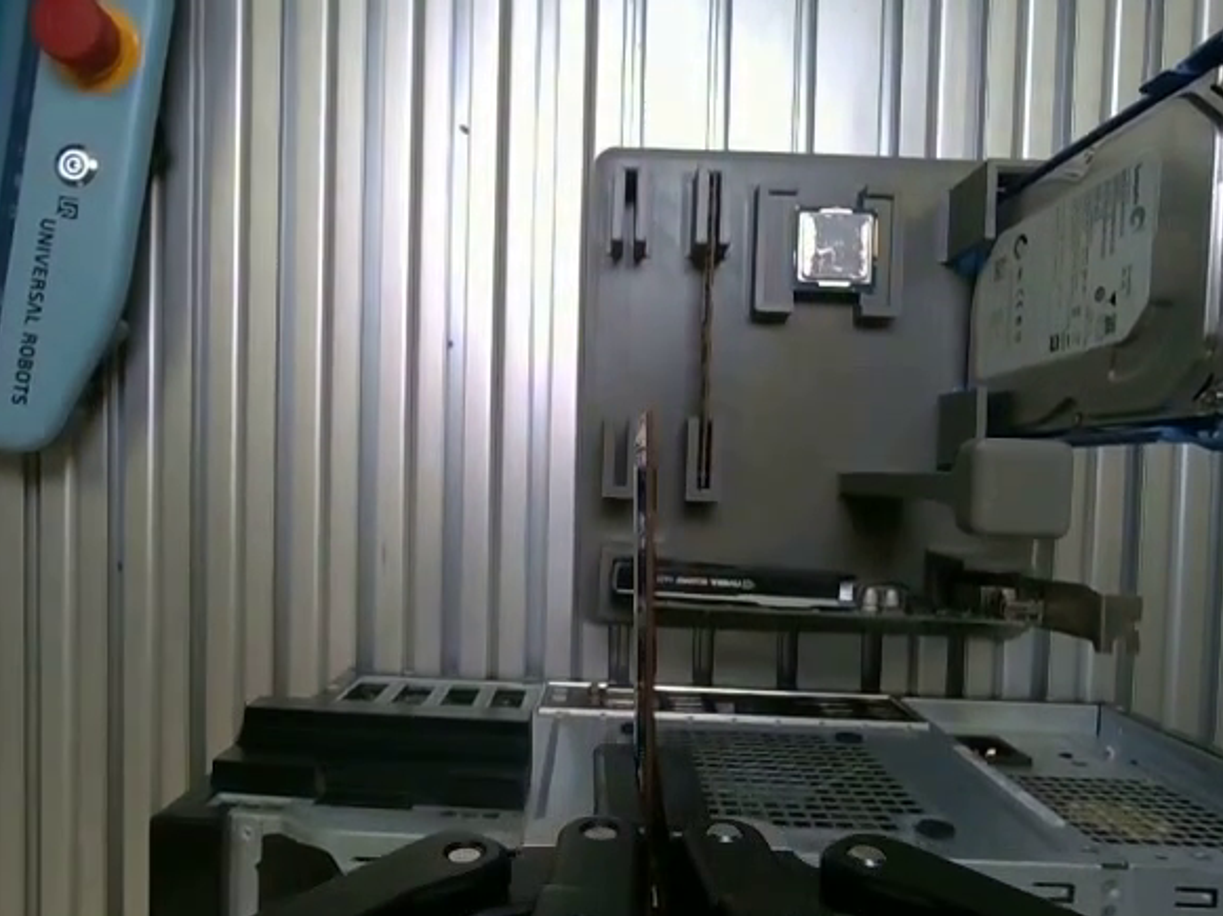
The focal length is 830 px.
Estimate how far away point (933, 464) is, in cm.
37.6
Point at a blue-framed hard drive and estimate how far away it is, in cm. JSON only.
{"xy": [1097, 234], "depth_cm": 28.1}
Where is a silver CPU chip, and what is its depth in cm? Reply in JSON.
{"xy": [836, 241], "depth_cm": 36.1}
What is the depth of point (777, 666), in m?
0.386
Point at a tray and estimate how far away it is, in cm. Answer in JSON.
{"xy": [794, 443], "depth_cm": 37.6}
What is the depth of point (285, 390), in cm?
38.3
